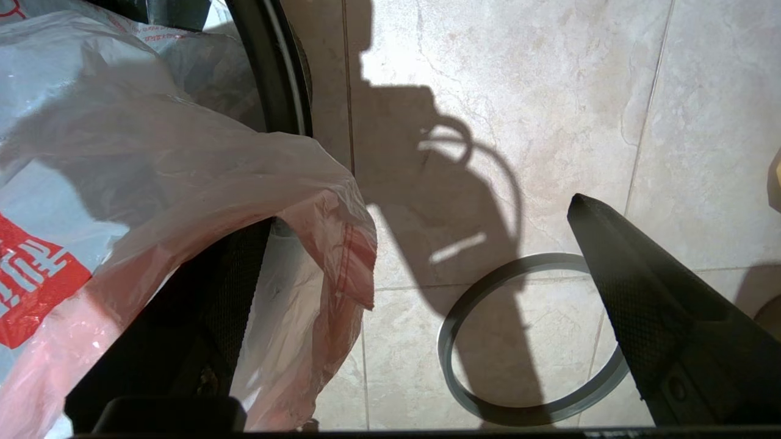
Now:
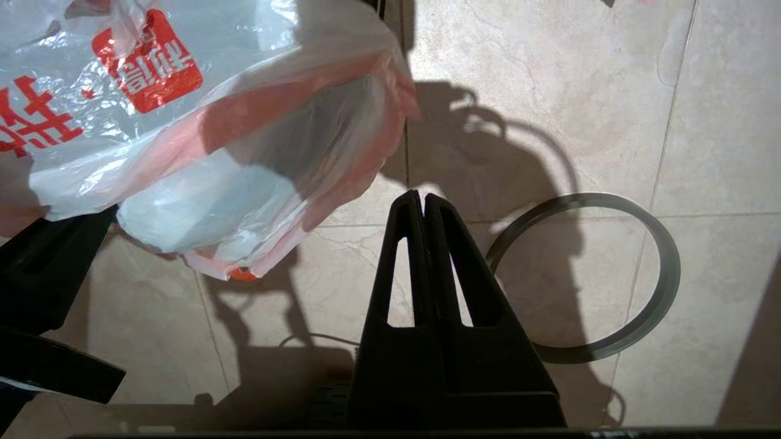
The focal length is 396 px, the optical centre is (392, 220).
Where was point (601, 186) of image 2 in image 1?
[564, 247]
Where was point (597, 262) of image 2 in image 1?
[560, 322]
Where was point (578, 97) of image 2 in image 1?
[542, 156]
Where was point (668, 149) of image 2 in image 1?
[631, 208]
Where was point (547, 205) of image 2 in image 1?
[509, 268]
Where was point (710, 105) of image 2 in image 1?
[671, 165]
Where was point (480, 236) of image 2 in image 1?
[438, 300]
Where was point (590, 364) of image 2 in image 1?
[554, 424]
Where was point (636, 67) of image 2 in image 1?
[600, 126]
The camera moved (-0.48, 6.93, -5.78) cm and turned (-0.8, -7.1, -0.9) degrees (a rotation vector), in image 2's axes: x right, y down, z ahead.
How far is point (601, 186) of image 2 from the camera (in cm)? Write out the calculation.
In image 1: (564, 247)
Lens distortion: small
Without the rotation = (564, 247) rotated by (0.8, 7.1, 0.9) degrees = (625, 246)
Shift in y = 246 - 186 = 60 px
Pixels from centre = 246 - 220 = 26 px
Depth = (focal length * move down - pixels from centre * move ahead) / shift = (396 * 6.93 - 26 * (-5.78)) / 60 = (2744.28 - (-150.28)) / 60 = 2894.56 / 60 = 48.2 cm
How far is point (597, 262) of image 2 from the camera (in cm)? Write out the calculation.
In image 1: (560, 322)
Lens distortion: small
Without the rotation = (560, 322) rotated by (0.8, 7.1, 0.9) degrees = (619, 326)
Shift in y = 326 - 262 = 64 px
Pixels from centre = 326 - 220 = 106 px
Depth = (focal length * move down - pixels from centre * move ahead) / shift = (396 * 6.93 - 106 * (-5.78)) / 64 = (2744.28 - (-612.68)) / 64 = 3356.96 / 64 = 52.5 cm
